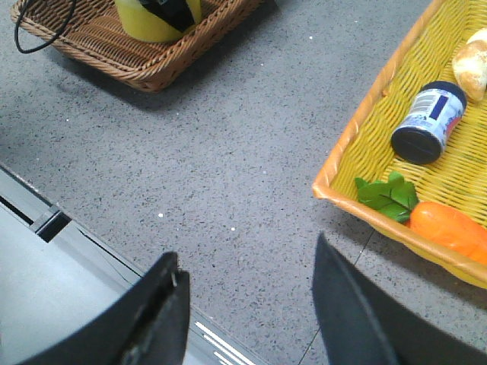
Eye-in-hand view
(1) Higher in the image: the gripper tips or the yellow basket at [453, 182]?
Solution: the yellow basket at [453, 182]
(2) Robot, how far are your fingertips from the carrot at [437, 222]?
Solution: 23.3 centimetres
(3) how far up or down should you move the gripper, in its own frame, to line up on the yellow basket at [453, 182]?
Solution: down: 6.3 centimetres
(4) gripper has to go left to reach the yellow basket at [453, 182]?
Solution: no
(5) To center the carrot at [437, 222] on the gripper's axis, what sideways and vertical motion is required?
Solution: right: 14.9 centimetres, down: 6.8 centimetres
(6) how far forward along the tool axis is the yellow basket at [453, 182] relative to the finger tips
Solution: 23.9 centimetres
